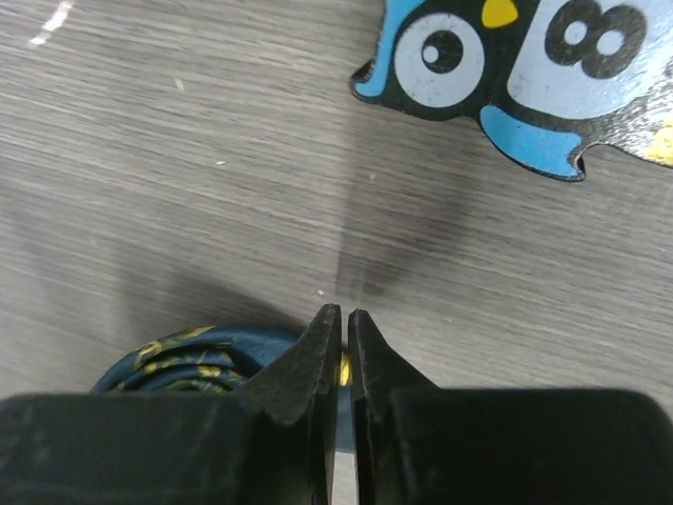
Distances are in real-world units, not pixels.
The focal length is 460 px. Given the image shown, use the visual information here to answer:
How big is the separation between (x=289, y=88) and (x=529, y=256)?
80mm

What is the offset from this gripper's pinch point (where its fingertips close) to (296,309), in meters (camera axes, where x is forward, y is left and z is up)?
(0.019, 0.017, -0.001)

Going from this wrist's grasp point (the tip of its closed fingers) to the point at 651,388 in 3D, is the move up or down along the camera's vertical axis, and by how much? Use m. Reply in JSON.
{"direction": "down", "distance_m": 0.023}

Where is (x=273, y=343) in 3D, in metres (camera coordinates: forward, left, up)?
(0.167, 0.023, -0.033)

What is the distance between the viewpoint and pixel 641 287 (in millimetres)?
120

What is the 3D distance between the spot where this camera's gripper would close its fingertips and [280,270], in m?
0.03

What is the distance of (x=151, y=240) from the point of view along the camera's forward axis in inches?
6.78

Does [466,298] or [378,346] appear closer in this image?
[378,346]

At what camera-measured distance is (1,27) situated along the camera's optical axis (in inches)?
5.50

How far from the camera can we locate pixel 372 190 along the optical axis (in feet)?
0.43

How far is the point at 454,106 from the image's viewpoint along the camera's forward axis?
3.64 inches

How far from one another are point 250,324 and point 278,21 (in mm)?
111

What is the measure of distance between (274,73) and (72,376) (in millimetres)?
222

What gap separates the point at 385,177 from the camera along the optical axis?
0.13 meters

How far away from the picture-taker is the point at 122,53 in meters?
0.13

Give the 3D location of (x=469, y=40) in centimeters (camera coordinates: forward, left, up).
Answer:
(8.5, -2.5, 4.0)

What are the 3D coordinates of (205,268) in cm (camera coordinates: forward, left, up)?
(17.1, 4.9, -0.6)

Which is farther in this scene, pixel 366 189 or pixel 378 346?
pixel 366 189

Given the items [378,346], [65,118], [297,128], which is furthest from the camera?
[65,118]

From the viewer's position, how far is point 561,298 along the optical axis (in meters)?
0.13

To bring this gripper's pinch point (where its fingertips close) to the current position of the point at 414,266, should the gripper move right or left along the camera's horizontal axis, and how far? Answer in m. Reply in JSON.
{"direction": "right", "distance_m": 0.022}

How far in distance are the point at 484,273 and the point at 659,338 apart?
5.3 cm

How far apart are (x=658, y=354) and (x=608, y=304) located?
24mm

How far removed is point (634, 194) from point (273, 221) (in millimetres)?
101

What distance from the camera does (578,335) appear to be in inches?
5.33

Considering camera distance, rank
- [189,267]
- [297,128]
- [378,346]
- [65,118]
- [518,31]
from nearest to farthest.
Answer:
[518,31] → [378,346] → [297,128] → [65,118] → [189,267]
